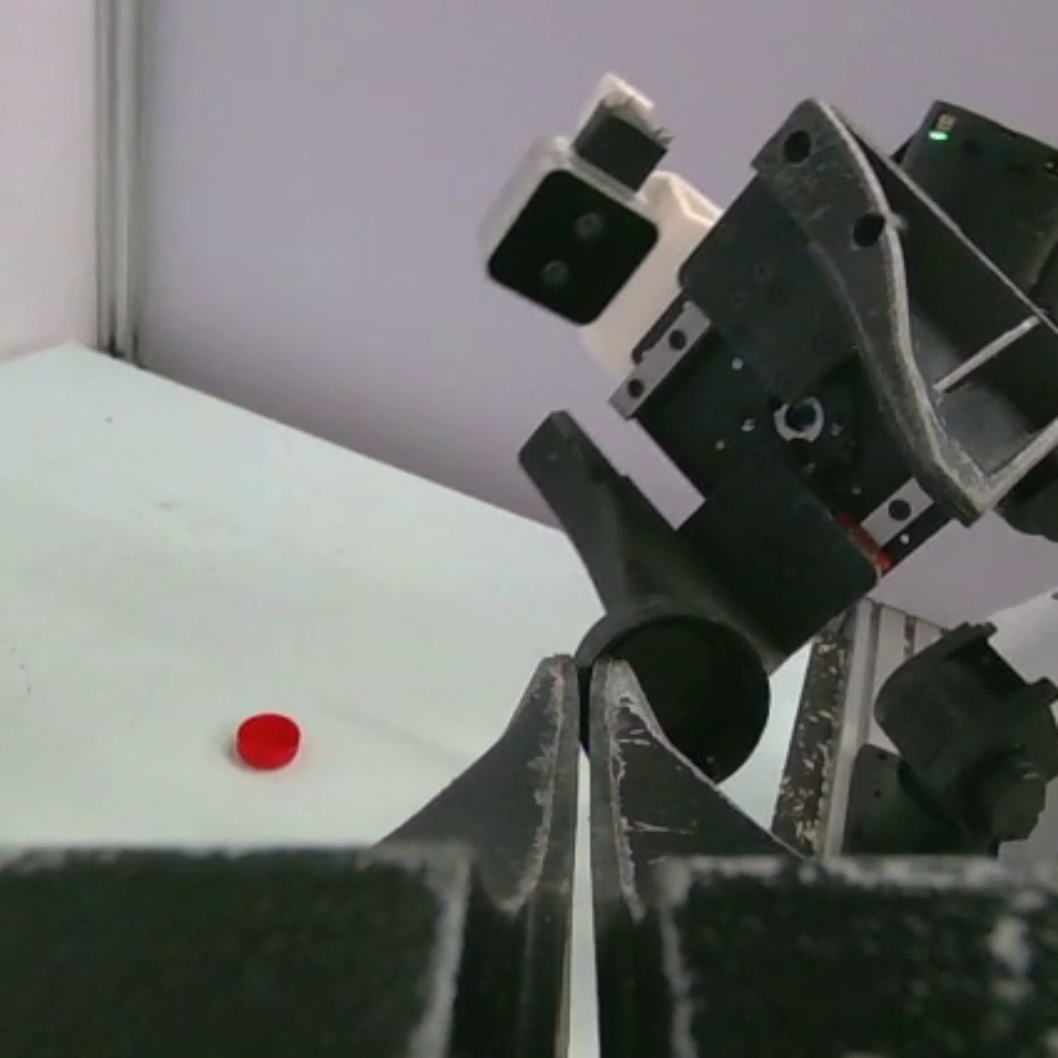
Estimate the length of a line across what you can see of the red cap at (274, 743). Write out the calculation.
Actual span ≈ 3.1 cm
Endpoints: (237, 743), (299, 743)
Apparent span = 299 - 237 = 62 px
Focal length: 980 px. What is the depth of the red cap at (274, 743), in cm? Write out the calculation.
Depth = focal length * actual span / apparent span = 980 * 3.1 / 62 = 49.0 cm
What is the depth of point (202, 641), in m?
0.577
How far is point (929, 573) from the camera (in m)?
0.808
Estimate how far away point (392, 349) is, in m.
0.855
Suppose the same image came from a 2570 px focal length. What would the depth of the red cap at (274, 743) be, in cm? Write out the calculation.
Depth = focal length * actual span / apparent span = 2570 * 3.1 / 62 = 128.5 cm
